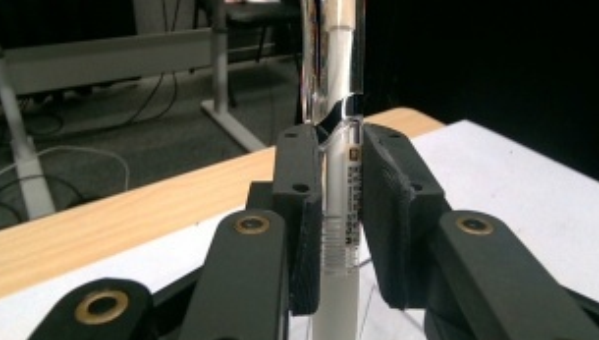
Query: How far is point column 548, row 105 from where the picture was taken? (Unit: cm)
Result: Roughly 84.4 cm from the viewpoint.
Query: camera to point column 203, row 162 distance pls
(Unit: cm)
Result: Its depth is about 160.7 cm.
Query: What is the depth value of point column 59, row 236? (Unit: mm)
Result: About 363 mm.
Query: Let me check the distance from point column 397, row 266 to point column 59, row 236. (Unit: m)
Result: They're about 0.359 m apart.
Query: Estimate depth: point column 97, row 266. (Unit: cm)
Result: Looks like 31.4 cm.
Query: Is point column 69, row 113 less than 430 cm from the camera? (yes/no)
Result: Yes
